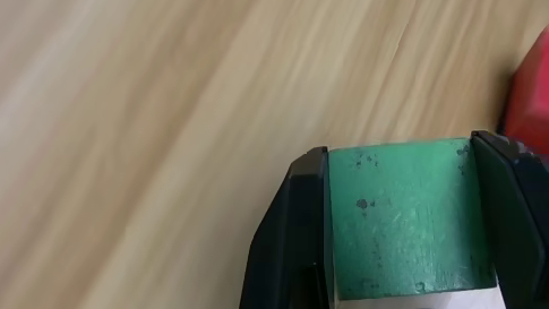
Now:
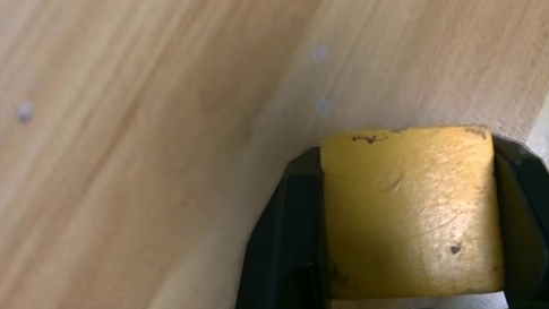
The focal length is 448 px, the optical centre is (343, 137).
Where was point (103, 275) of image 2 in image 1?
out of view
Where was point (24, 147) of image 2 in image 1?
out of view
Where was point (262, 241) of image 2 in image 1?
on the gripper
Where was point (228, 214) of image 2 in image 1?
out of view
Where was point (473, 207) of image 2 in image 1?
moved
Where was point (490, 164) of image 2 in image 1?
moved
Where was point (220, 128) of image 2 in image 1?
out of view
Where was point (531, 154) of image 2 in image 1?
on the gripper
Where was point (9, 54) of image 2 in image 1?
out of view
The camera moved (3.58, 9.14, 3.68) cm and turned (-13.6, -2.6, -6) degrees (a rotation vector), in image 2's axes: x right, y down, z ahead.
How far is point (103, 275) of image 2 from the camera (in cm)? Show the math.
In image 1: out of view, so can't triangulate
Depth: about 13.5 cm
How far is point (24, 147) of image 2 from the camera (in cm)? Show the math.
In image 1: out of view, so can't triangulate
Depth: about 14.3 cm
